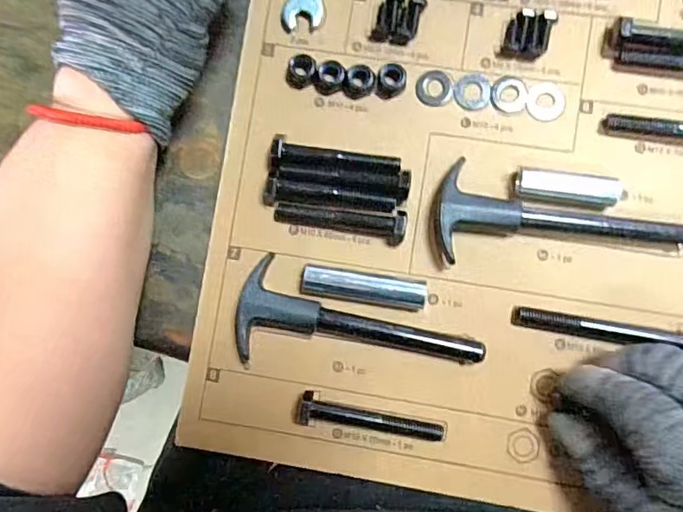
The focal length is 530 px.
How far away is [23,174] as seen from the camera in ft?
0.794

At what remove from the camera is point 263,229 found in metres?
0.294

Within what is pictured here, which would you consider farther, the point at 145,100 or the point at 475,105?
the point at 475,105

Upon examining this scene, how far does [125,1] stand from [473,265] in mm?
211

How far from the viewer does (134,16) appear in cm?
23.3

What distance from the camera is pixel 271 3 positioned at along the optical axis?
0.983ft

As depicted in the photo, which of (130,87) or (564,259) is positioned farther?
(564,259)

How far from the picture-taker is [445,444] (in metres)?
0.282

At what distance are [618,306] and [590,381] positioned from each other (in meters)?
0.058

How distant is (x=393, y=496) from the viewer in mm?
276

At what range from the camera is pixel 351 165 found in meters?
0.283

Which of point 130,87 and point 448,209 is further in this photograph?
point 448,209

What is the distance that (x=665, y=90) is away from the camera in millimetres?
283

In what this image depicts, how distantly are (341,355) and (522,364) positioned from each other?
97 mm

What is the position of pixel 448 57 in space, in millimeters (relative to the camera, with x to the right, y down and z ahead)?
(60, -111, 294)

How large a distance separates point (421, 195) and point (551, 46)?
10.8 cm

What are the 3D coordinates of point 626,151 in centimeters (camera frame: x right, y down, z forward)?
(15.3, -5.6, 28.3)

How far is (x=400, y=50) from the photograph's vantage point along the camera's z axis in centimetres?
29.6

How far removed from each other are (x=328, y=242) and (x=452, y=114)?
0.323 ft

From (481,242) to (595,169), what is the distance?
0.237 feet

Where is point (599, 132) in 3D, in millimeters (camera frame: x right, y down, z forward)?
(140, -67, 286)
